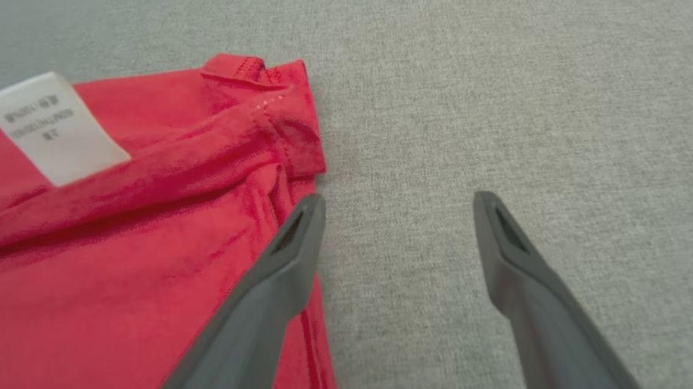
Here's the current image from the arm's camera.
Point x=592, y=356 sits 2.3 inches from the camera.
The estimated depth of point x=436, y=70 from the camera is 6.9 inches.
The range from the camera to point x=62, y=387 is 4.7 inches.
